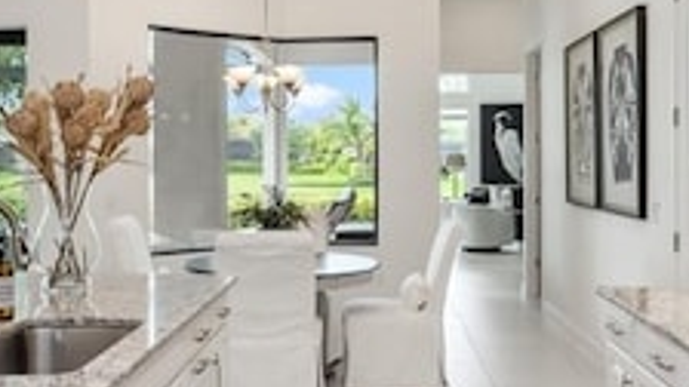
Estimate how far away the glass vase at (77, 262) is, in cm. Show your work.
Endpoints: (51, 202), (37, 313)
Real size ≈ 33.6 cm
Apparent size = √((51 − 37)² + (313 − 202)²) = 112 px
Focal length ≈ 890 px
Depth = focal length × real size / apparent size = 890 × 33.6 / 112 = 267.0 cm
